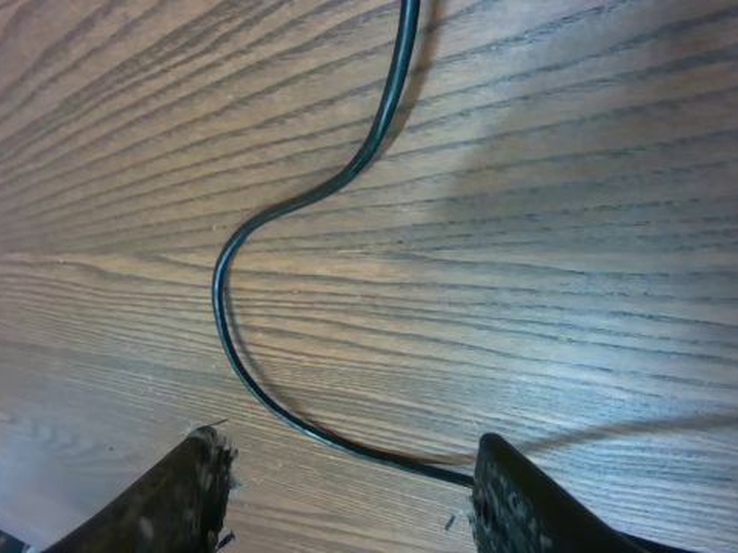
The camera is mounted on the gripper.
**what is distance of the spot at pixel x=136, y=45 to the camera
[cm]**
around 19.6 cm

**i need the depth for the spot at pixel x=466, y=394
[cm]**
around 20.2 cm

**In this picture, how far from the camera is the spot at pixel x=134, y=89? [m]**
around 0.207 m

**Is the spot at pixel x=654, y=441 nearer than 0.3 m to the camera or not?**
yes

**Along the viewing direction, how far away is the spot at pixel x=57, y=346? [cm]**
around 34.7 cm

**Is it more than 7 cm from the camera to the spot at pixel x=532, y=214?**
yes

